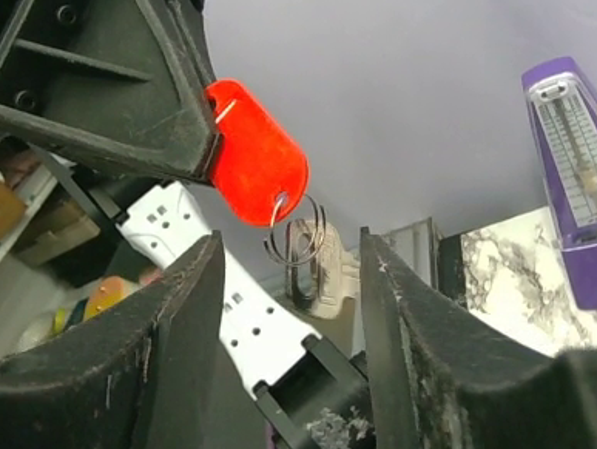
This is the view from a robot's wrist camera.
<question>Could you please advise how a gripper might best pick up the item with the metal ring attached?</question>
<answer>Grip its flat faces gently</answer>
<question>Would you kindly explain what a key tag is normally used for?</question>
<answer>It is used to label keys so they are easy to identify.</answer>
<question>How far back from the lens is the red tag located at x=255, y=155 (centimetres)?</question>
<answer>~15 centimetres</answer>
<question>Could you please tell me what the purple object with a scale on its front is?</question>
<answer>A metronome</answer>
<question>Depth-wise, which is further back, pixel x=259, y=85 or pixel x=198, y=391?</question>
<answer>pixel x=259, y=85</answer>
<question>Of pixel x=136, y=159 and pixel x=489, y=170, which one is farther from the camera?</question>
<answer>pixel x=489, y=170</answer>
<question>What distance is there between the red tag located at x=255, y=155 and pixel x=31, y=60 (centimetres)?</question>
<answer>~8 centimetres</answer>
